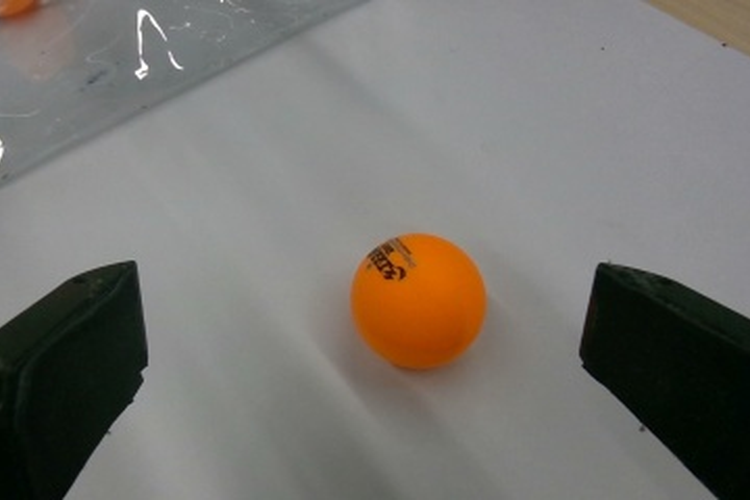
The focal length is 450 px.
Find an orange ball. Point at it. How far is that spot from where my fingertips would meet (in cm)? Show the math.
Where the fingertips would meet: at (360, 275), depth ≈ 11.2 cm
Orange ball: at (417, 284), depth ≈ 11.9 cm
Forward = object depth - fingertip depth = 11.9 - 11.2 = 0.7 cm
Right of the fingertips ≈ 1.6 cm
Down from the fingertips ≈ 0.3 cm
Total distance = √(forward² + right² + down²) = √(0.7² + 1.6² + 0.3²) = 1.8 cm
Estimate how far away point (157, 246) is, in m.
0.170
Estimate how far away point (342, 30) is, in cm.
23.1
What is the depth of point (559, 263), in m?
0.164
